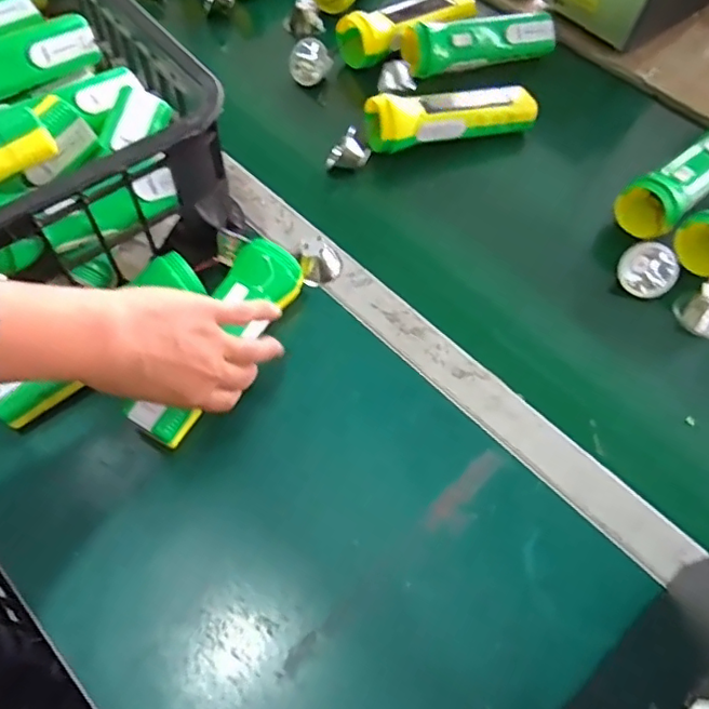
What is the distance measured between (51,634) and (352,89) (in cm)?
58.5

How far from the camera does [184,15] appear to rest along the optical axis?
0.767 meters

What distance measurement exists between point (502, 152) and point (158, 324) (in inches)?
17.25

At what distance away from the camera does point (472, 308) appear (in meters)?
0.658

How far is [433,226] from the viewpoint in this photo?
649 mm

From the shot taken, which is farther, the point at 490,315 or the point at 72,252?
the point at 490,315

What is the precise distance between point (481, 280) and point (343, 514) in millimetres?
346

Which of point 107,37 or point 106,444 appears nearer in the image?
point 106,444

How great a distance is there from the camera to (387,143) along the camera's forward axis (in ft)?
1.847

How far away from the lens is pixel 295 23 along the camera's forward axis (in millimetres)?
681

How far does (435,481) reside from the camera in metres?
0.416

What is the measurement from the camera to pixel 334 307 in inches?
18.85

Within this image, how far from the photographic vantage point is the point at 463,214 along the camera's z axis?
65.0 centimetres

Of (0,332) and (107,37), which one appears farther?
(107,37)

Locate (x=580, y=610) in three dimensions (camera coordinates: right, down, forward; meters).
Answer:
(0.139, 0.157, 0.372)

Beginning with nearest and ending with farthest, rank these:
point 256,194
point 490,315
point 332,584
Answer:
1. point 332,584
2. point 256,194
3. point 490,315

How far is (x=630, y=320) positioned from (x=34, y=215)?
1.603ft

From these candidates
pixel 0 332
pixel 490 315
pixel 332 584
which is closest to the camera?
pixel 0 332

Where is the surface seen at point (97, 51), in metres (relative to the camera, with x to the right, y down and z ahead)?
(-0.233, -0.275, 0.550)

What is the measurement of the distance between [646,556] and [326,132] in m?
0.492

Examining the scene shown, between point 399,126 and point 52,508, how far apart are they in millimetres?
421

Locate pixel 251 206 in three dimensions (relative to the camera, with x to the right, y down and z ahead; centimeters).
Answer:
(-9.2, -13.1, 53.8)

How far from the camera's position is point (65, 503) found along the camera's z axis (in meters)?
0.407
